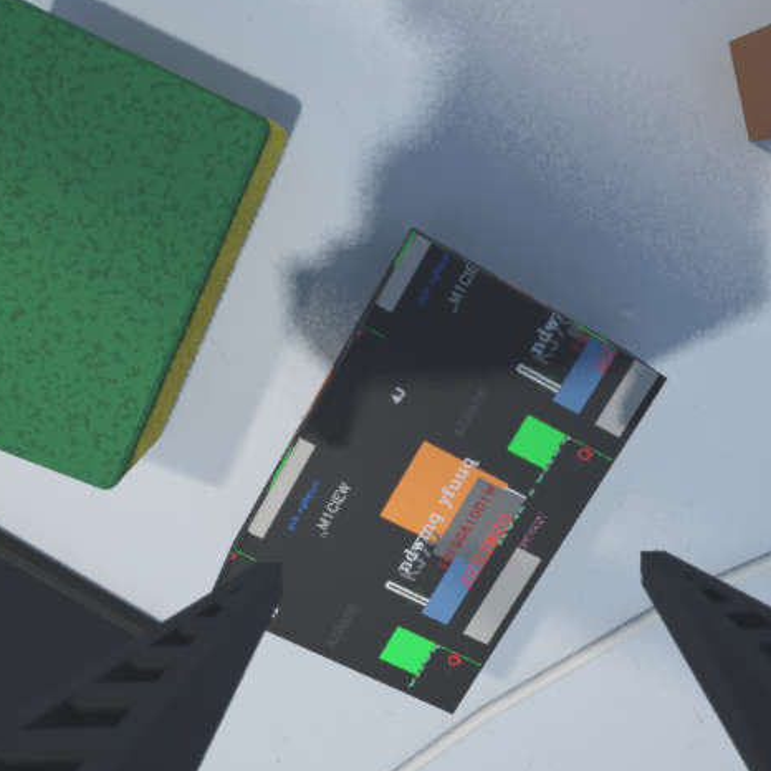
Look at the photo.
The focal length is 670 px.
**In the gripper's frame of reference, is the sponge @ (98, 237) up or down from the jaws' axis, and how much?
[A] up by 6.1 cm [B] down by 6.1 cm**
[A] up by 6.1 cm

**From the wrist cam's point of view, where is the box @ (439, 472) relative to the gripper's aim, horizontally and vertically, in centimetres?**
Left by 0.5 cm, then up by 0.3 cm

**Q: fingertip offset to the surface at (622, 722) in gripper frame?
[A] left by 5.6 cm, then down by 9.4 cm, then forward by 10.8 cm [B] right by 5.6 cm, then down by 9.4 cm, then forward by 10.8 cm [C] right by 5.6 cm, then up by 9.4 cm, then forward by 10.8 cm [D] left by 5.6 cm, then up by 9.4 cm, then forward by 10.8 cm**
[B] right by 5.6 cm, then down by 9.4 cm, then forward by 10.8 cm

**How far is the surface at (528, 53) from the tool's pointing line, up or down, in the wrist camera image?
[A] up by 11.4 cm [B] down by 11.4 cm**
[A] up by 11.4 cm

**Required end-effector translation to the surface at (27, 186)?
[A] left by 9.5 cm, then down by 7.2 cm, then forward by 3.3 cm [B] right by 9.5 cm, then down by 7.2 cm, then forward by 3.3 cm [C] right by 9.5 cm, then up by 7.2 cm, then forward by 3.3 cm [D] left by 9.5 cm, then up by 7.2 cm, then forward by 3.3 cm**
[D] left by 9.5 cm, then up by 7.2 cm, then forward by 3.3 cm

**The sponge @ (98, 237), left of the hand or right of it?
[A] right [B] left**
[B] left

